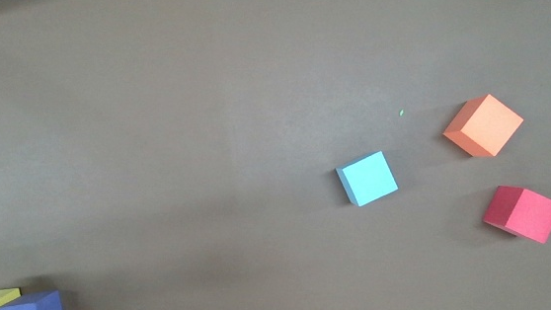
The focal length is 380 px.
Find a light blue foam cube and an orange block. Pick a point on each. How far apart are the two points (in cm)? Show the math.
Light blue foam cube: at (367, 179), depth ≈ 51.9 cm
Orange block: at (482, 127), depth ≈ 51.4 cm
Gap across the image ≈ 17.0 cm
Depth gap = 51.9 - 51.4 = 0.5 cm
Total distance = √(gap across the image² + depth gap²) = √(17.0² + 0.5²) = 17.0 cm
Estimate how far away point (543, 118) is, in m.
0.57
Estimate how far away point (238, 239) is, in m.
0.59
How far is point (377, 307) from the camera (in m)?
0.60
